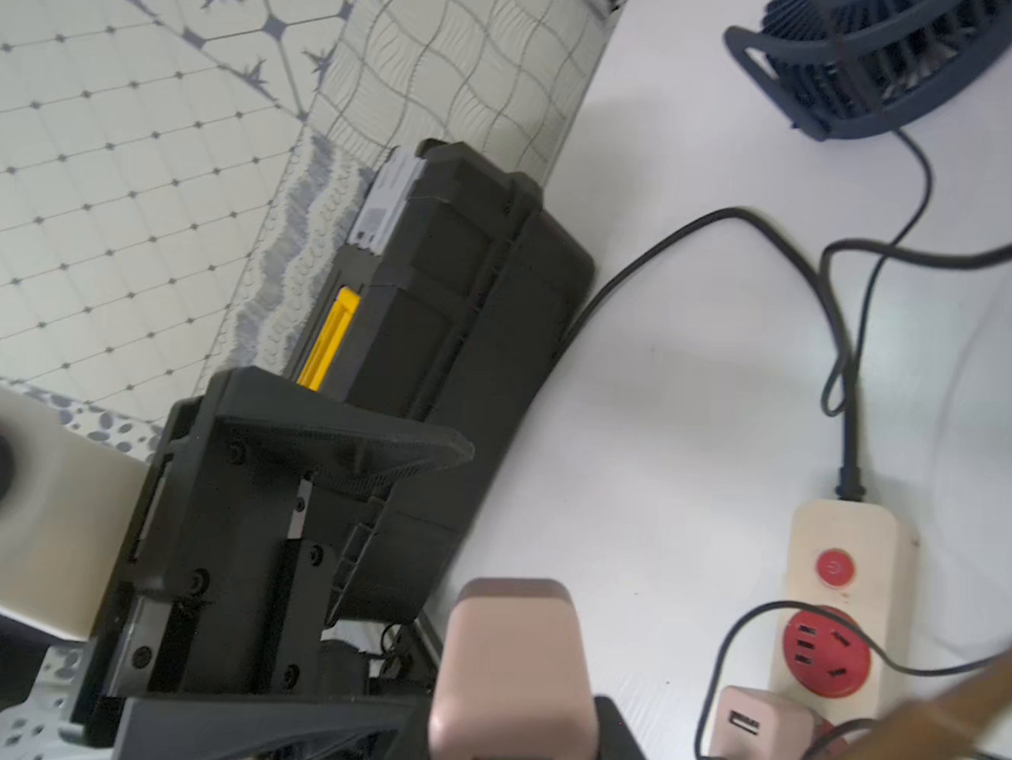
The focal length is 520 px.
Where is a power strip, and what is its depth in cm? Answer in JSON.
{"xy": [850, 557], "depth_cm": 24.6}
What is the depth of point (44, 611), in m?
0.140
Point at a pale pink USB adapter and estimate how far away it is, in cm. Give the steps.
Position in the image: (511, 728)
Edge pixels: (429, 743), (597, 743)
Apparent span = 597 - 429 = 168 px
True span ≈ 2.3 cm
Depth = focal length · true span / apparent span = 520 · 2.3 / 168 = 7.1 cm
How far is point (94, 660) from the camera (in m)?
0.141
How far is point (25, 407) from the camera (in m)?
0.140
